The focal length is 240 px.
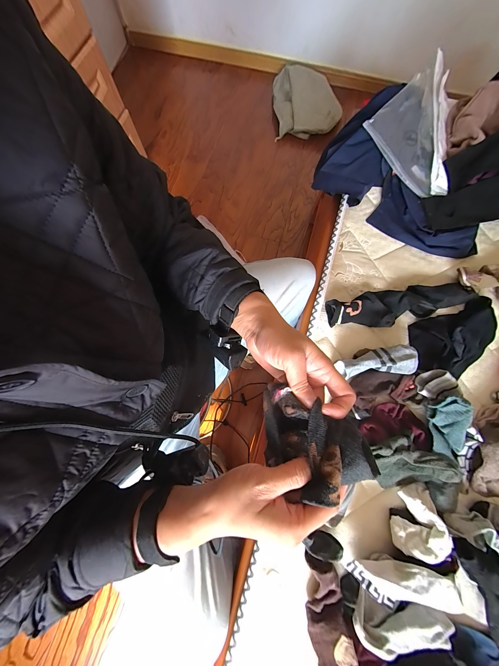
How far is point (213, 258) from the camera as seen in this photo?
305mm

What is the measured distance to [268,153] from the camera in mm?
1311

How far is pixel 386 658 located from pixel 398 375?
0.423m

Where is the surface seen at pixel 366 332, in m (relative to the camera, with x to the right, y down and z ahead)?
(0.274, 0.000, 0.555)

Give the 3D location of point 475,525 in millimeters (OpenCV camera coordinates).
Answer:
(382, 325, 403)

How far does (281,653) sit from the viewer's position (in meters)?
0.394

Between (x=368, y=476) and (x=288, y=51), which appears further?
(x=288, y=51)

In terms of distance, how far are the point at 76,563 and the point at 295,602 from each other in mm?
387

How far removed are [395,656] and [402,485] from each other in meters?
0.224

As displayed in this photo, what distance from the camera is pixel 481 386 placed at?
1.663ft

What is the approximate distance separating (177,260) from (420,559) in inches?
23.72

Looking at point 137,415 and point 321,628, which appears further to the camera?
point 321,628

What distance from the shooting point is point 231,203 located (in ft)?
3.985

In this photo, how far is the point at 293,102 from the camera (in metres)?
1.224

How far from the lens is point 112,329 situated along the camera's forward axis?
19.3cm

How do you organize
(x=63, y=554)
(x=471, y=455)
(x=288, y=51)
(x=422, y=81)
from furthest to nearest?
1. (x=288, y=51)
2. (x=422, y=81)
3. (x=471, y=455)
4. (x=63, y=554)

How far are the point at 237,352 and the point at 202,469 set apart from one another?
146mm

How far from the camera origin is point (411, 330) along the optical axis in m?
0.533

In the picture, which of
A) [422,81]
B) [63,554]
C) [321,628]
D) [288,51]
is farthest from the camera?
[288,51]

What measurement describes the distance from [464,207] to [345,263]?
1.062ft

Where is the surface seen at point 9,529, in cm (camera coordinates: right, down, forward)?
(-16.3, 13.3, 16.1)

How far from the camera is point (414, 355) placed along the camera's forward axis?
0.481 metres

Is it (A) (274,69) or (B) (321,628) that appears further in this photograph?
(A) (274,69)
